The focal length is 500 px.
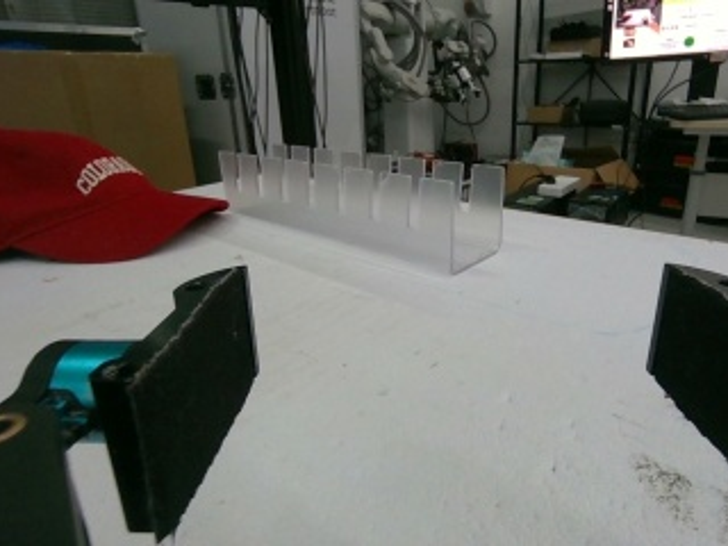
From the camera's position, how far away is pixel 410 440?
0.638ft

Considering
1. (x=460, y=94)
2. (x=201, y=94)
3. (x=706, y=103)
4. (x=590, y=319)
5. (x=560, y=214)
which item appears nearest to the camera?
(x=590, y=319)

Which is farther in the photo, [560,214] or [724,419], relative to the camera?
[560,214]

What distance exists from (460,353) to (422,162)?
8.28 inches

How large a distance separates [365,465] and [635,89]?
318.1 centimetres

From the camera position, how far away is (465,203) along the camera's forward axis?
39.4 centimetres

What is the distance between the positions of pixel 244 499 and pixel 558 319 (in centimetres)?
19.0

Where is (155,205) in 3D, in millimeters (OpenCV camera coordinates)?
(-185, -60, 455)

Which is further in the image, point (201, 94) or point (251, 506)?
point (201, 94)

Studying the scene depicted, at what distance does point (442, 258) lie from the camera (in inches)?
13.48

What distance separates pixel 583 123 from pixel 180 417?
311.1 cm

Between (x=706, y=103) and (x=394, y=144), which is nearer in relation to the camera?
(x=706, y=103)

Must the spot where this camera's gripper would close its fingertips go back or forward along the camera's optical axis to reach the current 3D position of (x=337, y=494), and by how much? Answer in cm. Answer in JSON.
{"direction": "forward", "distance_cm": 6.1}

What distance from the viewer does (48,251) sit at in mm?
425

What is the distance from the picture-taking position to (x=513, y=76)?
3116 millimetres

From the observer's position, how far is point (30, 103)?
1.615 m

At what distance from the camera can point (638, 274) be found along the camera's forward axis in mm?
325

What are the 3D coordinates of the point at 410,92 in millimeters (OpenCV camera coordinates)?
(280, -1070, 2905)

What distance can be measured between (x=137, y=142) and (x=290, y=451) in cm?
191.0

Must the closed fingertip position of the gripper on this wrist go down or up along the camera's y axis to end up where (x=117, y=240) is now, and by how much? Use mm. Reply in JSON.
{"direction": "up", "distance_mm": 34}

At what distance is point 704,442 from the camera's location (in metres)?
0.178

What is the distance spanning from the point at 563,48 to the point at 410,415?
10.613 feet

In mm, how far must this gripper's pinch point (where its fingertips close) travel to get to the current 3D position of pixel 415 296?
206

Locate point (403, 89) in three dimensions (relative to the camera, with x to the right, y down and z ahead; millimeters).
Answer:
(239, -1081, 2902)

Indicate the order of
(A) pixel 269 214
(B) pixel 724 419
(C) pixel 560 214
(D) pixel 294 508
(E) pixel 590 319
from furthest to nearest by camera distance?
(C) pixel 560 214 > (A) pixel 269 214 > (E) pixel 590 319 > (D) pixel 294 508 > (B) pixel 724 419

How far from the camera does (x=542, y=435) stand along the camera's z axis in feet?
0.625

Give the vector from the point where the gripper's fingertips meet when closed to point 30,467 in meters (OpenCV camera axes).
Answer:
(-0.051, 0.013, -0.059)
